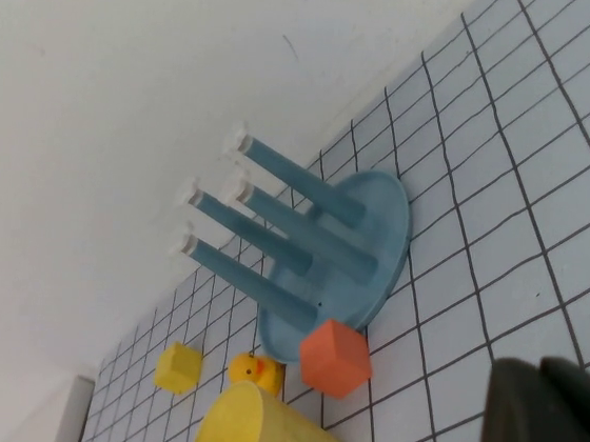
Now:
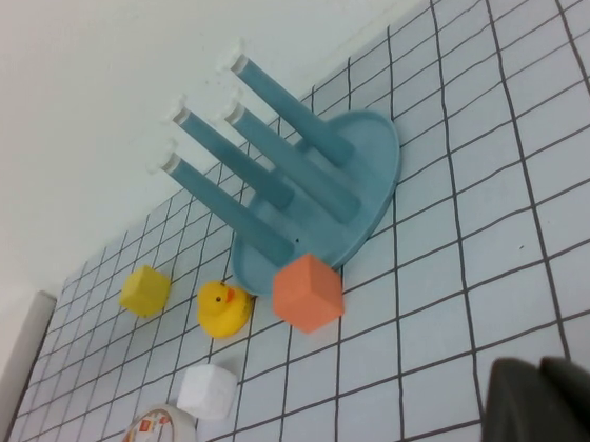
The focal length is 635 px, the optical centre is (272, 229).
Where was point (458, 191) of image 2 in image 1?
[470, 242]
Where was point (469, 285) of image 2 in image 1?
[491, 337]
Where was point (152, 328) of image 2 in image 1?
[187, 405]
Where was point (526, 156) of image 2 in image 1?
[531, 203]
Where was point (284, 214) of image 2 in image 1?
[305, 279]
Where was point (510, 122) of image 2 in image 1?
[512, 170]
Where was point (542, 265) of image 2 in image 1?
[559, 312]
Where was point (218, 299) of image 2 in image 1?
[248, 371]
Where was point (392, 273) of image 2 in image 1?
[415, 330]
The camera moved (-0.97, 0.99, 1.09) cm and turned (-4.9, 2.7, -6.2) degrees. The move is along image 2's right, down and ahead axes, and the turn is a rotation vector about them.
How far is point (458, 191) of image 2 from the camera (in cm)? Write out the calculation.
In image 1: (470, 242)
Lens distortion: small
With the camera's turn undone = (470, 242) rotated by (4.9, -2.7, 6.2) degrees = (438, 207)
Parallax in x = 438 - 458 = -20 px
Pixels from centre = 438 - 272 = 166 px
Depth = (focal length · move right - pixels from centre · move ahead) / parallax = (635 · (-0.97) - 166 · 1.09) / (-20) = (-615.95 - 180.94) / (-20) = -796.89 / (-20) = 39.8 cm
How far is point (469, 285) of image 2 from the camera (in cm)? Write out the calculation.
In image 1: (491, 337)
Lens distortion: small
With the camera's turn undone = (491, 337) rotated by (4.9, -2.7, 6.2) degrees = (446, 301)
Parallax in x = 446 - 469 = -23 px
Pixels from centre = 446 - 272 = 174 px
Depth = (focal length · move right - pixels from centre · move ahead) / parallax = (635 · (-0.97) - 174 · 1.09) / (-23) = (-615.95 - 189.66) / (-23) = -805.61 / (-23) = 35.0 cm
